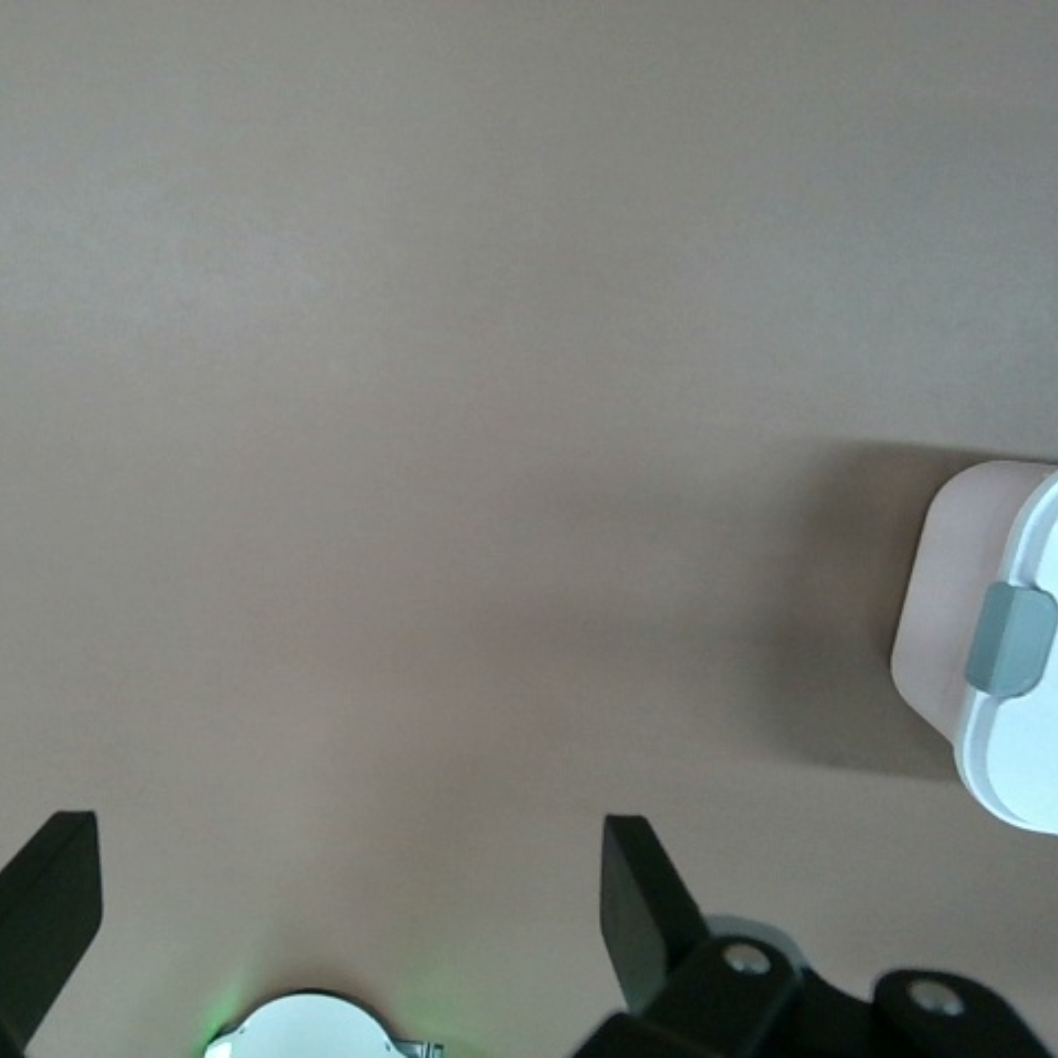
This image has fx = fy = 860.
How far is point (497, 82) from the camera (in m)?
0.58
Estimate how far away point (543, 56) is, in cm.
57.8
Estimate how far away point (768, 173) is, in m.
0.59
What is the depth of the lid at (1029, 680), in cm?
52.8
